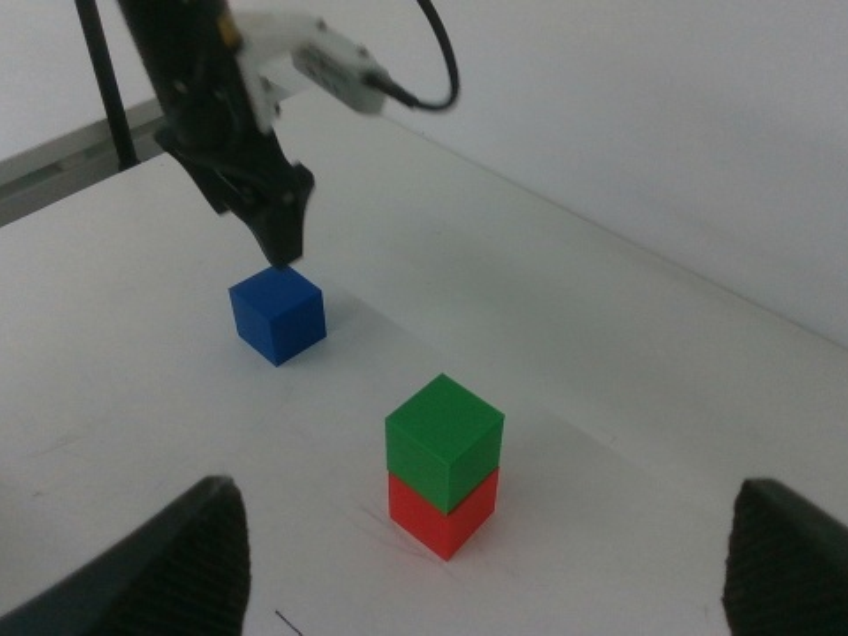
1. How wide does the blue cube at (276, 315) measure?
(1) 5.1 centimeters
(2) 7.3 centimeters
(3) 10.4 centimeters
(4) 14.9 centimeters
2
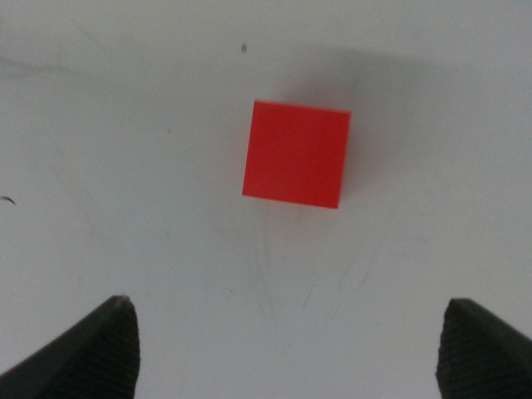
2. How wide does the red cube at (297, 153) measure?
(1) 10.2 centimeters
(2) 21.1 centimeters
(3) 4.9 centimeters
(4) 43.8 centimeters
3
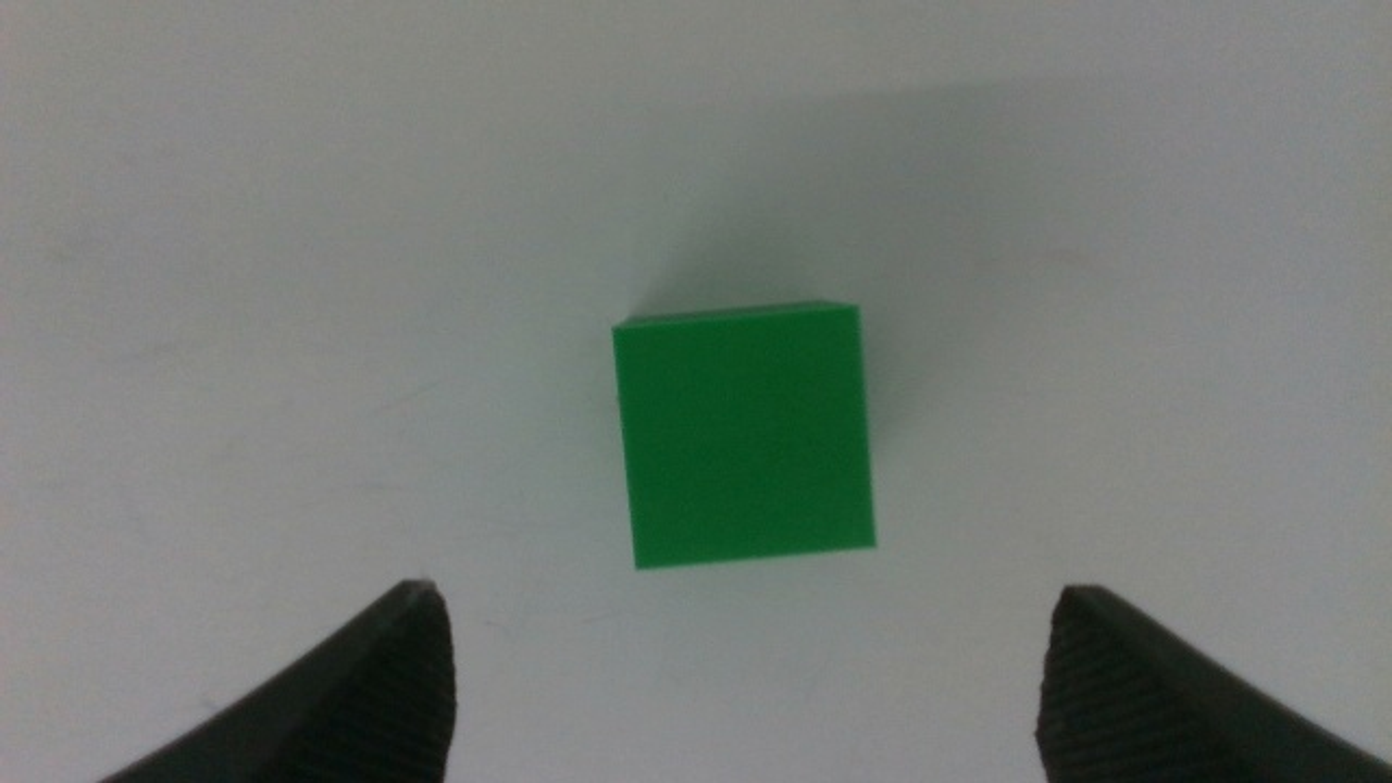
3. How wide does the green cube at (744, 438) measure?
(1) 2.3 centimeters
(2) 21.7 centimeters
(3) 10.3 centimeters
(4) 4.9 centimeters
4
